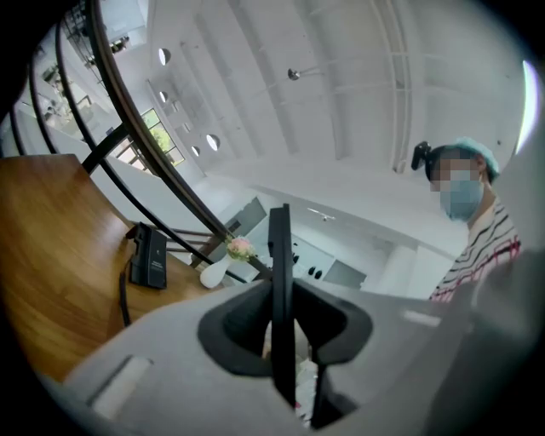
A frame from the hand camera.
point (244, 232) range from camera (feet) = 13.8
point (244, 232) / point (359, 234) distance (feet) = 11.6
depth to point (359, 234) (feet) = 10.8
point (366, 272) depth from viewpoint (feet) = 9.5
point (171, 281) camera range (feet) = 1.3
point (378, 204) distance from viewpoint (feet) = 5.1
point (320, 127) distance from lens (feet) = 8.5
